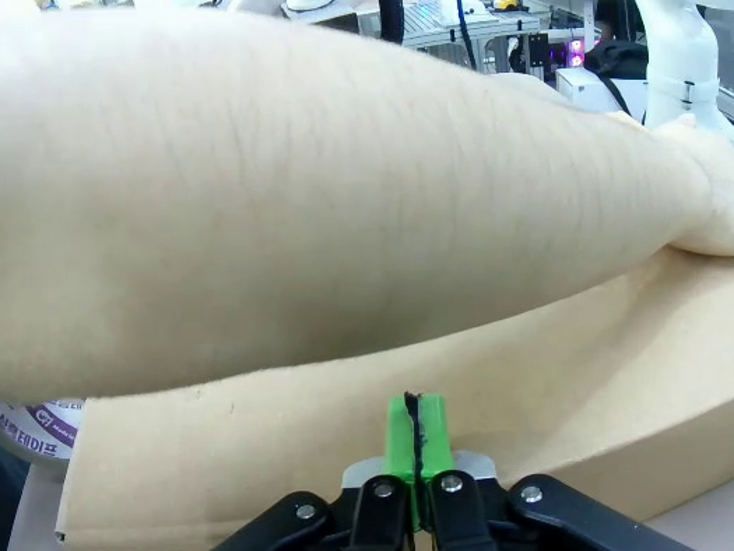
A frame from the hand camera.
1. How far is the point at (466, 190) from me, looking through this camera?
Options: 198 mm | 113 mm
113 mm
2. Does the point at (656, 269) appear deeper in the image than the point at (469, 9)?
Options: Yes | No
No
3. Which object, the point at (126, 164) or the point at (608, 424), has more distance to the camera?
Options: the point at (608, 424) | the point at (126, 164)
the point at (608, 424)
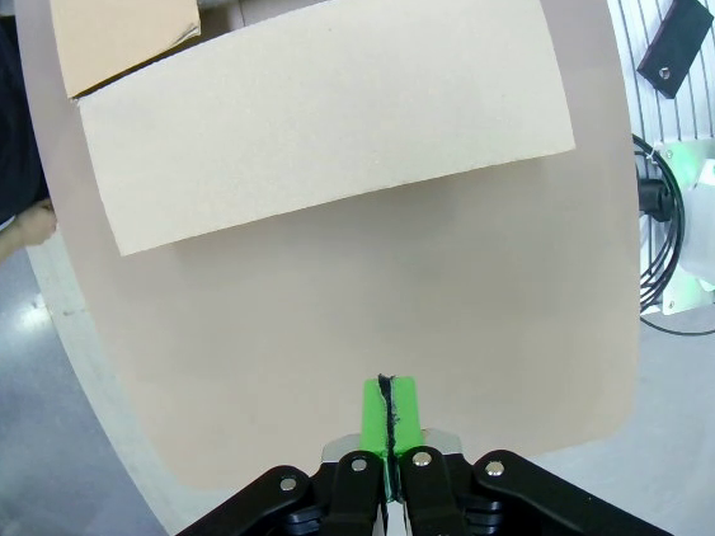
4. How far is the point at (193, 128) from me, looking through this camera?
Options: 292 mm | 618 mm
292 mm
5. Does the point at (191, 277) appear deeper in the image than the point at (90, 382)?
Options: Yes | No
No
6. Which object, the point at (645, 476) or the point at (131, 301), has more distance to the camera?
Options: the point at (645, 476) | the point at (131, 301)
the point at (645, 476)
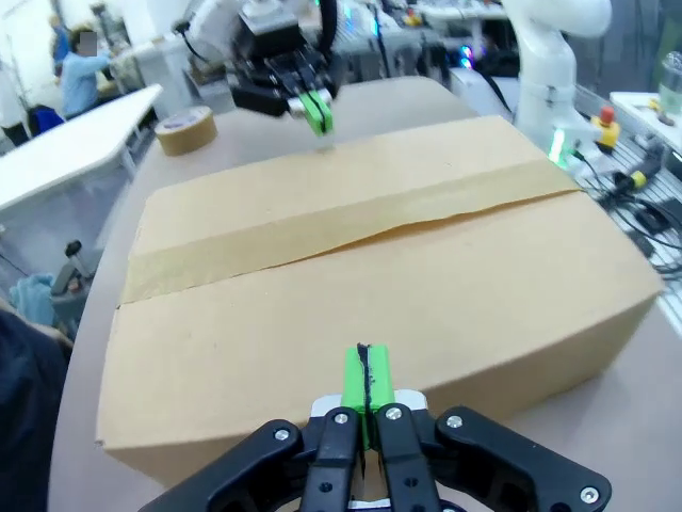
7. How far is the point at (392, 136) from me, looking through this camera?
Options: 491 mm | 342 mm
342 mm
8. Does the point at (610, 49) appear deeper in the image than the point at (624, 149)?
Options: Yes | No
Yes
9. Which object, the point at (206, 269) or the point at (206, 479), has more distance to the camera?
Options: the point at (206, 269) | the point at (206, 479)
the point at (206, 269)
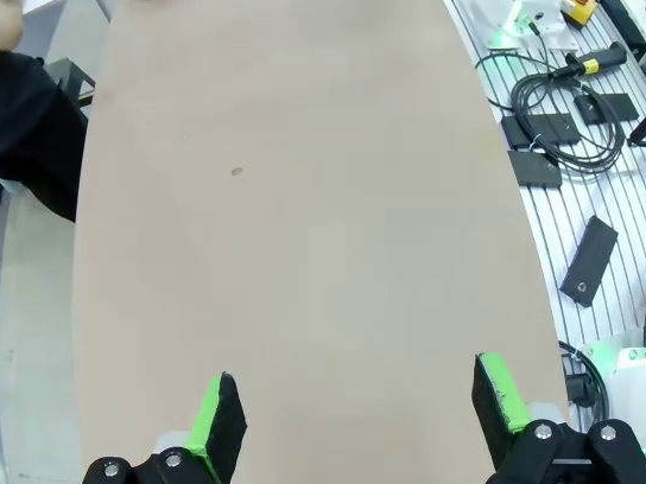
10. How far is the point at (77, 477) from me, looking through this camera?
Options: 1201 mm | 2283 mm
1201 mm
11. Does the point at (425, 310) appear deeper in the image than the point at (552, 74)?
Options: Yes | No
No
12. Which object, the point at (86, 173) or the point at (521, 292), has more distance to the camera?
Options: the point at (521, 292) | the point at (86, 173)
the point at (86, 173)
